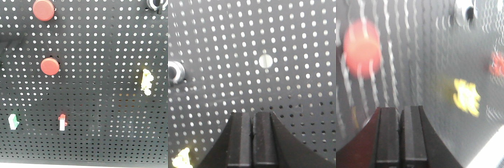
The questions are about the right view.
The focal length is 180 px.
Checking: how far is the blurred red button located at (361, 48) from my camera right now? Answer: 0.177 m.
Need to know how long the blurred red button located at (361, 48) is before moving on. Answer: 0.064 m.
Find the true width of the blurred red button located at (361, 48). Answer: 0.037 m.
